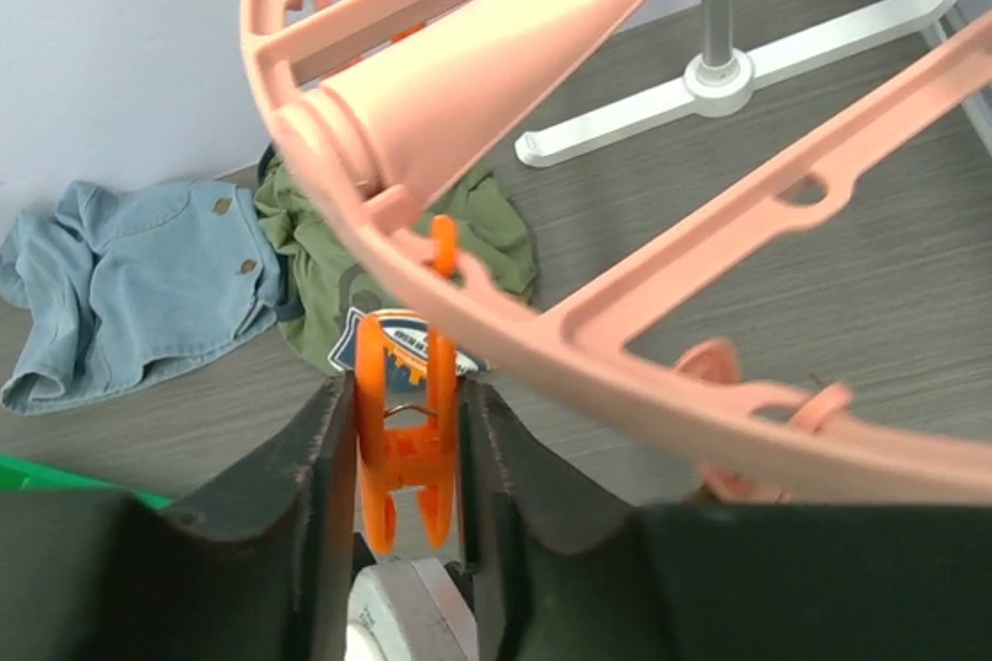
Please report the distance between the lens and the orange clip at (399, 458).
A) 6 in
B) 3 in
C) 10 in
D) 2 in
A)
